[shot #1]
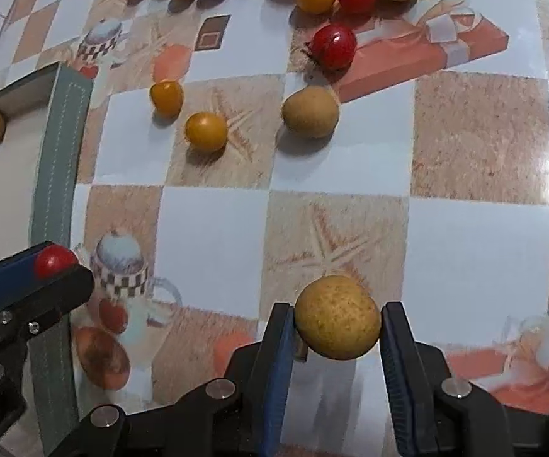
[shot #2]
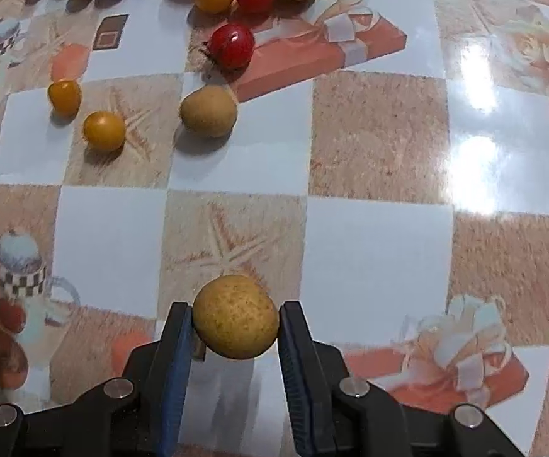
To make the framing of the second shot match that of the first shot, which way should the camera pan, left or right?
Left.
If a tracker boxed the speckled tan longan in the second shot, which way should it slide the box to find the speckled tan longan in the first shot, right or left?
Right.
